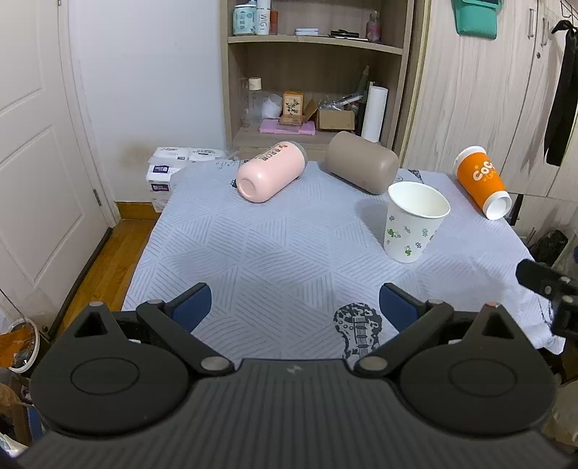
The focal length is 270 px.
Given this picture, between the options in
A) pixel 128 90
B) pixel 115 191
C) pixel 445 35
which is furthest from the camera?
pixel 115 191

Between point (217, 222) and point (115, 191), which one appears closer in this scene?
point (217, 222)

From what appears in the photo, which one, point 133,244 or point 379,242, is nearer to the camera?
point 379,242

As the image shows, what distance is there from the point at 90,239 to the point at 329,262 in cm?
137.3

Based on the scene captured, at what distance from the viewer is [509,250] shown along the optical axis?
0.33 metres

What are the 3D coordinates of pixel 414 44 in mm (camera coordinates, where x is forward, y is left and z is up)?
(535, -317, 461)

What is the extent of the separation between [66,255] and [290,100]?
3.967ft

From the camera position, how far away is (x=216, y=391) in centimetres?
4.9

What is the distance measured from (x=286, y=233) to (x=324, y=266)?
0.07 meters

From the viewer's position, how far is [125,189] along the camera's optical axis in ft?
4.21

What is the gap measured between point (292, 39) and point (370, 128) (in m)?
0.36

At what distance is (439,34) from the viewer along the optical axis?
0.47 meters

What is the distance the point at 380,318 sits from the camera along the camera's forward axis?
0.817ft

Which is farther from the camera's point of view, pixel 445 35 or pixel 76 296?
pixel 76 296

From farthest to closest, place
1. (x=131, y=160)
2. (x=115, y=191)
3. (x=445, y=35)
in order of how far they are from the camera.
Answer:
(x=115, y=191) > (x=131, y=160) > (x=445, y=35)

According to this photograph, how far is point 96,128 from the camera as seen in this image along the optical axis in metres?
1.03

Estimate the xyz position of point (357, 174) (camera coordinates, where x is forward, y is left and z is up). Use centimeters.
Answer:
(40.6, -10.1, 7.4)

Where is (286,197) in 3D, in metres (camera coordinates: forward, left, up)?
(0.403, 0.008, 0.036)

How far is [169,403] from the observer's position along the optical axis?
0.04 m

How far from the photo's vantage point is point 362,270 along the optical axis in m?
0.30

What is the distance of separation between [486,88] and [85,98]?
1.60 metres

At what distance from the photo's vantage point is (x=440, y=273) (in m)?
0.30

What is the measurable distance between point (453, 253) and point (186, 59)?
3.623ft
